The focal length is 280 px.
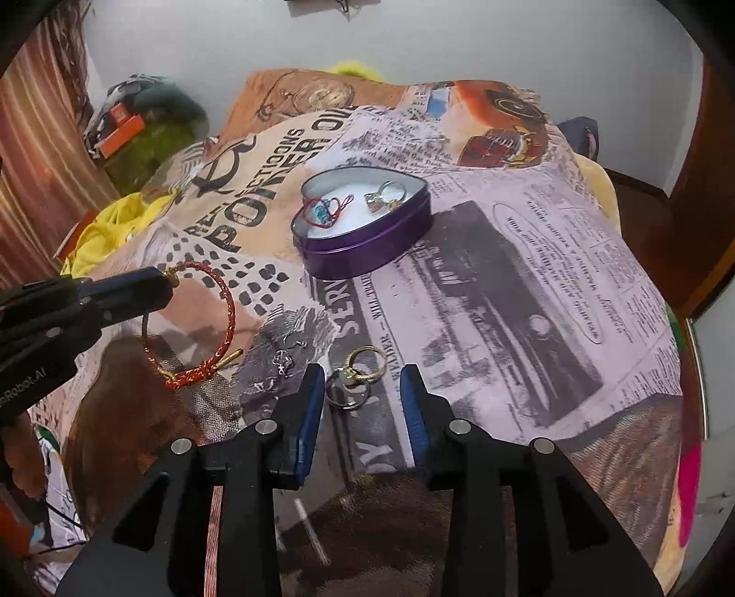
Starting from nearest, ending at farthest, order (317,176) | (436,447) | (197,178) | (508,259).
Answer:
(436,447), (508,259), (317,176), (197,178)

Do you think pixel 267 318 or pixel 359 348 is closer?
pixel 359 348

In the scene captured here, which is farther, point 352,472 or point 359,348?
point 359,348

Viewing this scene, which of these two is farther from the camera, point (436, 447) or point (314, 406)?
point (314, 406)

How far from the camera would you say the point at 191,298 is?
178mm

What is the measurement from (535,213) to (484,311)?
0.381 feet

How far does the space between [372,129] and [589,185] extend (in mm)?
314

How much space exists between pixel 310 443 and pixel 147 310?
4.04 inches

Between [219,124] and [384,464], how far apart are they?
186.6cm

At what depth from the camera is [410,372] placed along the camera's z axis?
0.111 meters

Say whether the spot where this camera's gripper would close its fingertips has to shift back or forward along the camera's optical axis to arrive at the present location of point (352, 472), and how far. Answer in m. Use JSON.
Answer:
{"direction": "back", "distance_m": 0.021}

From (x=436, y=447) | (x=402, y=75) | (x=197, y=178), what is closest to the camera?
(x=436, y=447)

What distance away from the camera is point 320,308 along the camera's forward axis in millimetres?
172

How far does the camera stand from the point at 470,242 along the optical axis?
0.599 feet

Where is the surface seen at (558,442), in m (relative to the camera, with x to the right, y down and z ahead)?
(0.091, 0.063, 0.093)

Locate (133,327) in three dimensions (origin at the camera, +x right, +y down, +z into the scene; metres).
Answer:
(-0.151, 0.016, 0.147)

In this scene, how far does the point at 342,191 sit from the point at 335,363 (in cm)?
13.6

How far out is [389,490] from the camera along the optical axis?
3.94 inches

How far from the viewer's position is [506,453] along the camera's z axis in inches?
2.53

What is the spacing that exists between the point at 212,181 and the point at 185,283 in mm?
163

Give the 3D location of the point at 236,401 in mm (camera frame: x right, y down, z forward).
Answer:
(-66, 53, 138)

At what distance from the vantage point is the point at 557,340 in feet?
0.413

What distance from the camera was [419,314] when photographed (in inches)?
6.01

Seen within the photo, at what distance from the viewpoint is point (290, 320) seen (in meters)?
0.170

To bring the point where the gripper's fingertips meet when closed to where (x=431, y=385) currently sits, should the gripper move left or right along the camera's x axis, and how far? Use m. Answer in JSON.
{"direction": "right", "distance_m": 0.034}

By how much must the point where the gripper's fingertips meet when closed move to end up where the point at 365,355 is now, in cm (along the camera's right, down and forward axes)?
(0.3, -1.0, 1.7)

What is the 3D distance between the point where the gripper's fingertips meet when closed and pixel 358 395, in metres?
0.009
